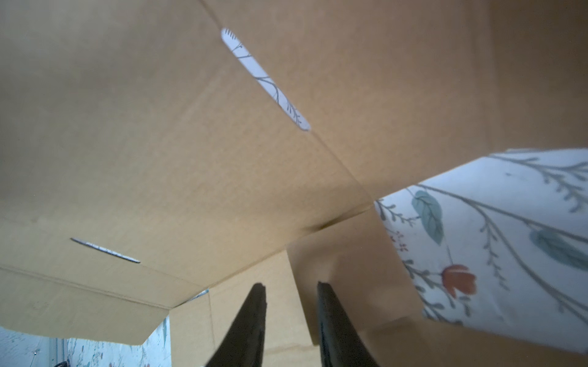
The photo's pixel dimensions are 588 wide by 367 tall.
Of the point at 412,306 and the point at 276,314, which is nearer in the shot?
the point at 412,306

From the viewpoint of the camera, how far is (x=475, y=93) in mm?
71

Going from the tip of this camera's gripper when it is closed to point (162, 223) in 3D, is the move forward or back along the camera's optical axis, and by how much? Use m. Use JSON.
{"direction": "forward", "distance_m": 0.018}

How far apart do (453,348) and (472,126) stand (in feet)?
0.273

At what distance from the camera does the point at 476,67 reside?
6.4 cm

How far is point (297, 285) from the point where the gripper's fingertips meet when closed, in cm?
1.1

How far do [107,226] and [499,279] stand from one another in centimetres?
18.5

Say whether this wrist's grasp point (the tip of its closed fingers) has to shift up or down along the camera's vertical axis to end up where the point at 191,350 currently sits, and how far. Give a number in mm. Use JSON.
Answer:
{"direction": "down", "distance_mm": 79}

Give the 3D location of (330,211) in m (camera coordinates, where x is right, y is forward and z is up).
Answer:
(0.021, 0.112, -0.016)

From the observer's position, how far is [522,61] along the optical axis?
0.062 m

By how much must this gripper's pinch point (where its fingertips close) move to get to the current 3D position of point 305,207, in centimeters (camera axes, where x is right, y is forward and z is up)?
(0.7, 1.4, 3.7)

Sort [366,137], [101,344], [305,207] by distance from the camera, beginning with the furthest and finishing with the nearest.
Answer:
[101,344]
[305,207]
[366,137]

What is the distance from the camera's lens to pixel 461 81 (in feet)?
0.220

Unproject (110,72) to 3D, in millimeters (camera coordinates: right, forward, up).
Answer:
(-54, 62, 30)

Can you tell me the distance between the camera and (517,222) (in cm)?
8.0

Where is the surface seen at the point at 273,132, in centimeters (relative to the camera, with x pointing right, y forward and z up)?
(-0.7, 8.1, 1.7)

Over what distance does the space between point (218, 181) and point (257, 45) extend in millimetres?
57

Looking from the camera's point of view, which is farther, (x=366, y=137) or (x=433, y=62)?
(x=366, y=137)

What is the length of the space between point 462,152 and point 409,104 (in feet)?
0.127

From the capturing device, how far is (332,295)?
84mm

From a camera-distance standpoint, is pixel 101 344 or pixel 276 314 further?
pixel 101 344

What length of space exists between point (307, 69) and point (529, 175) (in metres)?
0.095

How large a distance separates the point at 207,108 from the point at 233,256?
0.321 feet

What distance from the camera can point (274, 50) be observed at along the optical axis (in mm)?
61

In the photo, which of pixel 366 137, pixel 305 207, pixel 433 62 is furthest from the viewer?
pixel 305 207

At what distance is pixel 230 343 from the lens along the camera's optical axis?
6.2cm

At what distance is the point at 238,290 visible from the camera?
15.0 centimetres
